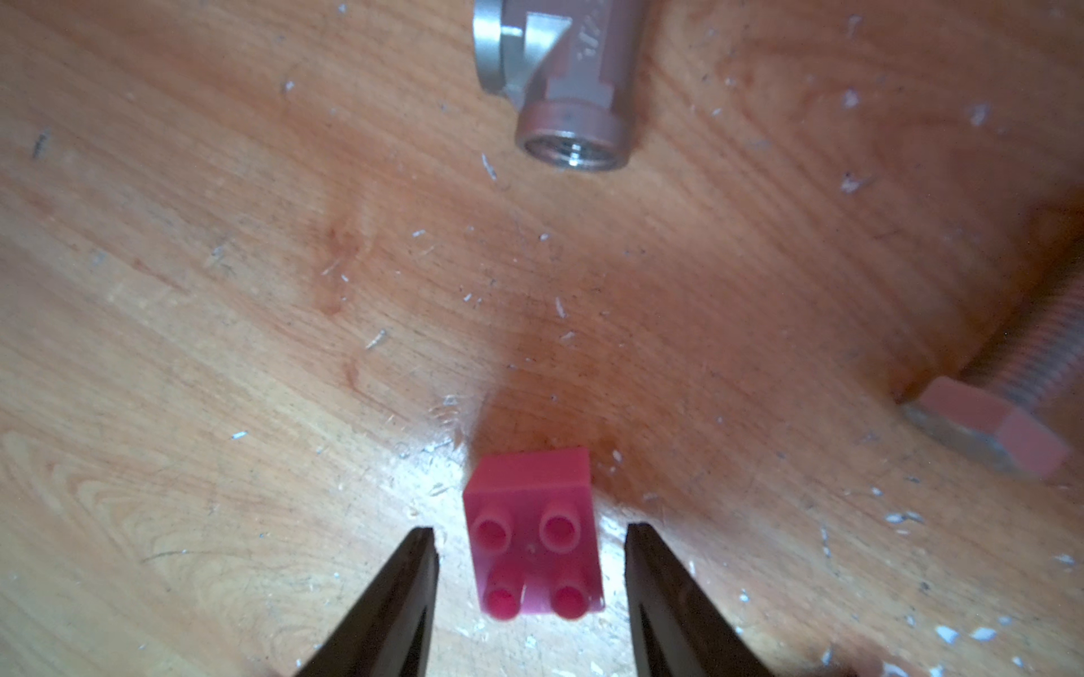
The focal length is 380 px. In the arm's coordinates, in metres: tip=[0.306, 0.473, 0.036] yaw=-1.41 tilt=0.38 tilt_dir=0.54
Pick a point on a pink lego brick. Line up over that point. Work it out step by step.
Pink lego brick: pixel (534, 539)
Going straight down, the gripper lands at: (533, 547)
Offset right in the image: about 0.001 m
Offset up in the image: about 0.006 m
Image right, in the arm's axes = (cos(yaw), sin(yaw)) = (cos(-1.41), sin(-1.41)) = (0.160, -0.987)
Image up, in the arm's axes = (-sin(yaw), cos(yaw)) = (0.987, 0.160)
Move = offset right * image right + offset up * image up = 0.001 * (0.160, -0.987) + 0.006 * (0.987, 0.160) = (0.006, 0.000) m
Target = tip + move = (0.306, 0.473) + (0.006, 0.000) = (0.312, 0.473) m
Length of the move = sqrt(0.006^2 + 0.000^2) = 0.006 m
Lined up before moving (within 0.02 m)? 0.006 < 0.02, so yes
